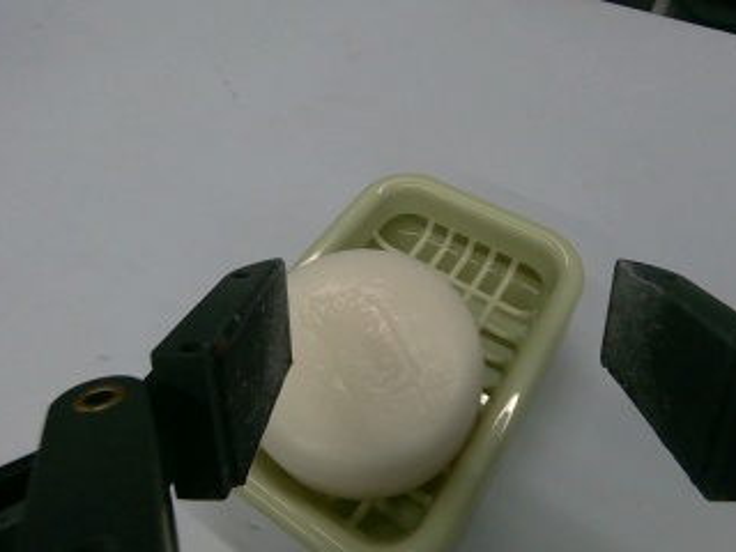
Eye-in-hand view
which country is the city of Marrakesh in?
Morocco
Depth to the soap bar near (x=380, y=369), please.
about 12.5 centimetres
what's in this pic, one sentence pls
A wrist or gripper camera view of a white soap bar in a light green dish, with black gripper jaws to the left and right.
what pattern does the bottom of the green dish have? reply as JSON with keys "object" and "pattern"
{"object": "green dish", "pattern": "open grid of slats"}
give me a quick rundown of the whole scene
A round white bar of soap sits in a pale green soap dish on a plain whitish-grey surface. Two dark gripper fingers are open on either side, with the left one overlapping the edge of the soap in view.
